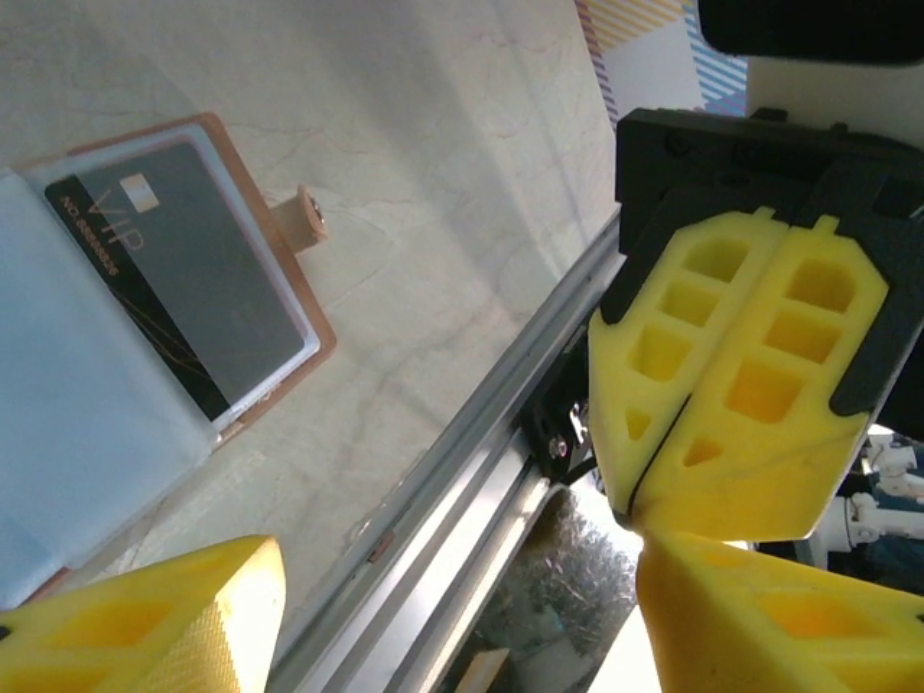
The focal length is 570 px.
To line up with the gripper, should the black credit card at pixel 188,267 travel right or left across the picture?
Right
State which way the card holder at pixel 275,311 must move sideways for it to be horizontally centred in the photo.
Right
